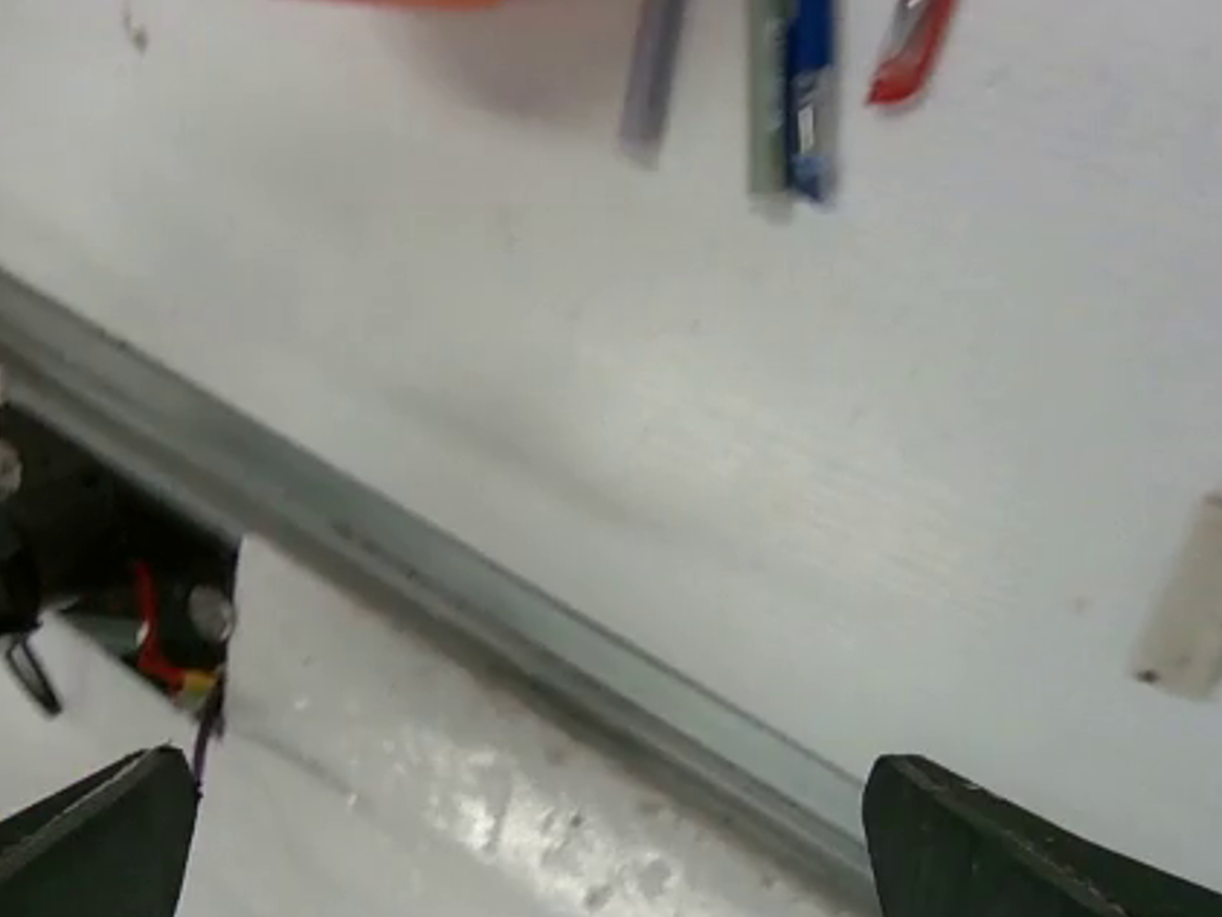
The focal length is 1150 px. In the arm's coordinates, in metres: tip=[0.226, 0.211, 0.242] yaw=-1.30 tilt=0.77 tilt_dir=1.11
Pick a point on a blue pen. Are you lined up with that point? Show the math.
Blue pen: pixel (811, 39)
Spot straight below the gripper: (1024, 438)
Error right in the image ~ -0.070 m
Error up in the image ~ 0.108 m
Image right, in the arm's axes = (cos(yaw), sin(yaw)) = (cos(-1.30), sin(-1.30)) = (0.267, -0.964)
Image up, in the arm's axes = (-sin(yaw), cos(yaw)) = (0.964, 0.267)
Move = error right * image right + error up * image up = -0.070 * (0.267, -0.964) + 0.108 * (0.964, 0.267) = (0.085, 0.096) m
Target = tip + move = (0.226, 0.211) + (0.085, 0.096) = (0.311, 0.307) m
Distance to move = sqrt(0.085**2 + 0.096**2) = 0.128 m
Lined up (within 0.02 m)? 0.128 >= 0.02, so no
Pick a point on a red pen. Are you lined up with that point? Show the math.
Red pen: pixel (921, 13)
Spot straight below the gripper: (1024, 438)
Error right in the image ~ -0.041 m
Error up in the image ~ 0.112 m
Image right, in the arm's axes = (cos(yaw), sin(yaw)) = (cos(-1.30), sin(-1.30)) = (0.267, -0.964)
Image up, in the arm's axes = (-sin(yaw), cos(yaw)) = (0.964, 0.267)
Move = error right * image right + error up * image up = -0.041 * (0.267, -0.964) + 0.112 * (0.964, 0.267) = (0.097, 0.069) m
Target = tip + move = (0.226, 0.211) + (0.097, 0.069) = (0.323, 0.280) m
Distance to move = sqrt(0.097**2 + 0.069**2) = 0.119 m
Lined up (within 0.02 m)? 0.119 >= 0.02, so no
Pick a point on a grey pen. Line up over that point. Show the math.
Grey pen: pixel (657, 97)
Spot straight below the gripper: (1024, 438)
Error right in the image ~ -0.123 m
Error up in the image ~ 0.094 m
Image right, in the arm's axes = (cos(yaw), sin(yaw)) = (cos(-1.30), sin(-1.30)) = (0.267, -0.964)
Image up, in the arm's axes = (-sin(yaw), cos(yaw)) = (0.964, 0.267)
Move = error right * image right + error up * image up = -0.123 * (0.267, -0.964) + 0.094 * (0.964, 0.267) = (0.058, 0.144) m
Target = tip + move = (0.226, 0.211) + (0.058, 0.144) = (0.284, 0.355) m
Distance to move = sqrt(0.058**2 + 0.144**2) = 0.155 m
Lined up to begin with (within 0.02 m)? 0.155 >= 0.02, so no
